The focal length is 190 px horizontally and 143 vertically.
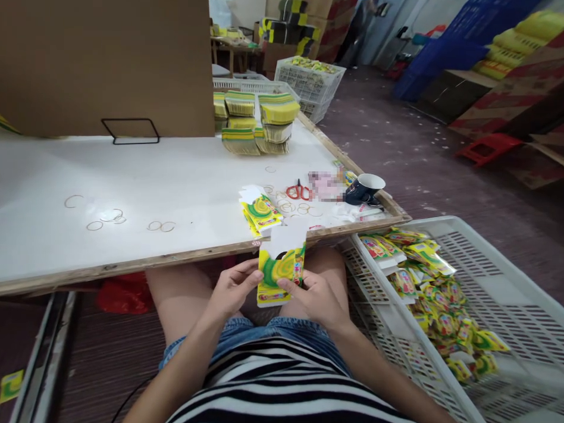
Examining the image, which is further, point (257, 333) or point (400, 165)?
point (400, 165)

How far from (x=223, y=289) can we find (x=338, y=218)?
1.287 ft

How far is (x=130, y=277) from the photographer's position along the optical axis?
2.487ft

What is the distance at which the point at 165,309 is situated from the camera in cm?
38.6

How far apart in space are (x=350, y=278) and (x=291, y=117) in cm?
66.6

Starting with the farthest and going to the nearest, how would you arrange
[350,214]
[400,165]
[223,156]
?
[400,165]
[223,156]
[350,214]

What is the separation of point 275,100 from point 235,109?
189mm

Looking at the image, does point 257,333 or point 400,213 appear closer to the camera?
point 257,333

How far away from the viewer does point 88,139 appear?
0.577 metres

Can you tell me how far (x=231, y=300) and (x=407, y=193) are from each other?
1958 millimetres

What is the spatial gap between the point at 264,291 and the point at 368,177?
0.472 m

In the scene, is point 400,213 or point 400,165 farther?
point 400,165

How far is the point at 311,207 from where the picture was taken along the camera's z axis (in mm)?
566

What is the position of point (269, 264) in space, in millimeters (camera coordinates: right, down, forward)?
(-20, 106, 286)

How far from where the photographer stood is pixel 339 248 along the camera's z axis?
26.28 inches

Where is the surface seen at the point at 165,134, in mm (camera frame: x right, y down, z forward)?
(-423, -371, 653)

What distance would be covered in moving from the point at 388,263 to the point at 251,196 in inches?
17.21

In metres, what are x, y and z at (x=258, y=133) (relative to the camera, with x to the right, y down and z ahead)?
(-0.086, -0.368, 0.681)

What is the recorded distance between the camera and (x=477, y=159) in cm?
228.7

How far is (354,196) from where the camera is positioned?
22.87 inches

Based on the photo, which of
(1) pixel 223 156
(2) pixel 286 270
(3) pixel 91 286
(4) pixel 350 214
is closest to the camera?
(2) pixel 286 270

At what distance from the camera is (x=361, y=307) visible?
62.3 centimetres

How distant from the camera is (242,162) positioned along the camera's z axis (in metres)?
0.641
